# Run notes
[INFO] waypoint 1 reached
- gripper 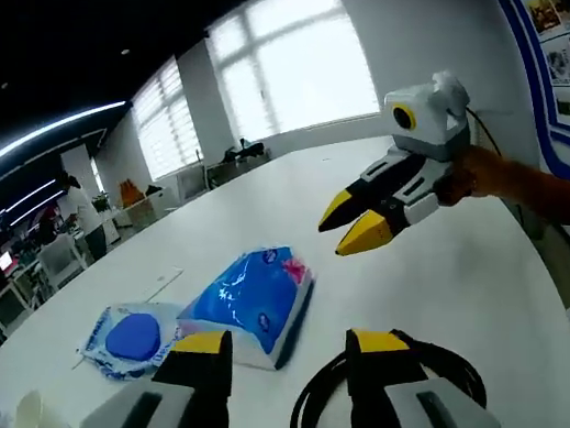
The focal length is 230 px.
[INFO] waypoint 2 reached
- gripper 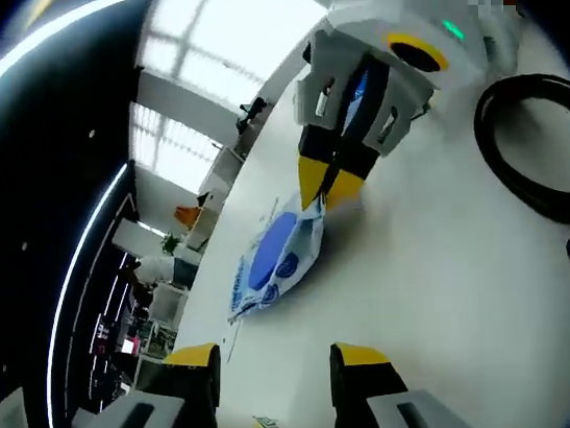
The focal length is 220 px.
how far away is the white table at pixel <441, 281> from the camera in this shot 103 millimeters
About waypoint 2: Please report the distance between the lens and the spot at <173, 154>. 3812 millimeters
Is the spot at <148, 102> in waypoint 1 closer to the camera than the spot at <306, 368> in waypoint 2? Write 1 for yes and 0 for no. 0
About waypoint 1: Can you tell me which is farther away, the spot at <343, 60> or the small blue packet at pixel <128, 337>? the spot at <343, 60>
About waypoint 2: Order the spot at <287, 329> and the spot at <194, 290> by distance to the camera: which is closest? the spot at <287, 329>
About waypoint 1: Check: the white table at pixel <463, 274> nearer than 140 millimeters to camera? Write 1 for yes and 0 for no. 0
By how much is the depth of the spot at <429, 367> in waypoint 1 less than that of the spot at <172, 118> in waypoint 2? 2857 millimeters
